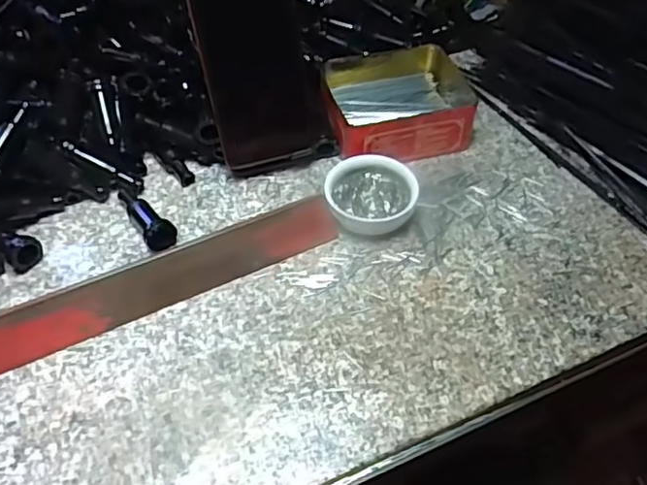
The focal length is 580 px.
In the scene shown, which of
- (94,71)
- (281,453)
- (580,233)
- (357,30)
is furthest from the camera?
(357,30)

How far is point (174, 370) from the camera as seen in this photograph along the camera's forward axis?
0.383 metres

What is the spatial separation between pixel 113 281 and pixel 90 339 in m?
0.042

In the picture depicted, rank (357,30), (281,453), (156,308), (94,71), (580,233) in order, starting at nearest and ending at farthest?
1. (281,453)
2. (156,308)
3. (580,233)
4. (94,71)
5. (357,30)

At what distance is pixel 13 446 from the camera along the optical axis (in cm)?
35.2

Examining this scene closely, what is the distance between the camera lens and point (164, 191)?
0.491 m

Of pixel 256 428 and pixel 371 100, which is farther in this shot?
pixel 371 100

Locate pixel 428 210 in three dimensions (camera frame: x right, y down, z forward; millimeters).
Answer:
(86, -26, 472)

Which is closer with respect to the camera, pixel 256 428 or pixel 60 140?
pixel 256 428

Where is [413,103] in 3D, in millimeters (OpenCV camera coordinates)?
(86, -132, 550)

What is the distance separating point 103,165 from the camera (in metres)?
0.481

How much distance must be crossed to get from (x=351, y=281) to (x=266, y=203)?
4.12 inches

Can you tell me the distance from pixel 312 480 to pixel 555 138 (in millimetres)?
370

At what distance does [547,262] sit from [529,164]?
0.361 feet

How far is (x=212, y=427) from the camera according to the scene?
1.173 feet

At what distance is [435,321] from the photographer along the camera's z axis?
0.405 meters

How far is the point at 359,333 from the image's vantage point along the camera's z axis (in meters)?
0.400

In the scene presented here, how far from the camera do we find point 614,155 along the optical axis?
0.477 meters

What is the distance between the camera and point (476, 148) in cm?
52.3

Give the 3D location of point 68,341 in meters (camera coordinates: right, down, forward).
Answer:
(-0.171, 0.067, 0.396)

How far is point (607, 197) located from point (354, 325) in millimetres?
246

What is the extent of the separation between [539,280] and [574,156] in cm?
14.5

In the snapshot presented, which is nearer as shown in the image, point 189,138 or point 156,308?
point 156,308
